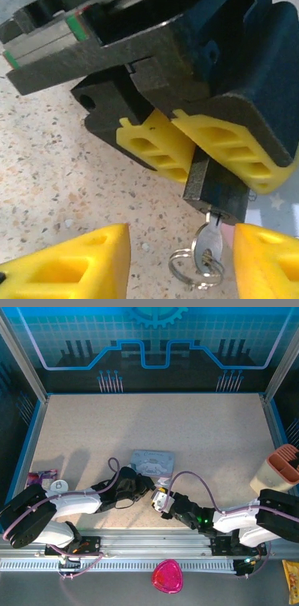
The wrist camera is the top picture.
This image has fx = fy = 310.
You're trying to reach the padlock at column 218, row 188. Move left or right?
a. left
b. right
b
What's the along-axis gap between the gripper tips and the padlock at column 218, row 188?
1.7 cm
